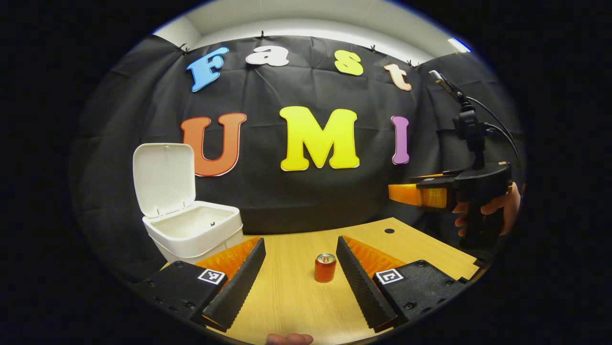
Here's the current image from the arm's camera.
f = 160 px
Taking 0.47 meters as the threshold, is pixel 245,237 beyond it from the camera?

yep

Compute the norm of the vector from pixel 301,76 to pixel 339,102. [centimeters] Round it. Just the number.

24

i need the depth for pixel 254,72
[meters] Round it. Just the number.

0.55

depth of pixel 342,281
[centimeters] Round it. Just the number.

36

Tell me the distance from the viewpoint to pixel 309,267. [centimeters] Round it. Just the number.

44

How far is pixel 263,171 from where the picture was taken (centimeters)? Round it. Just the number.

59

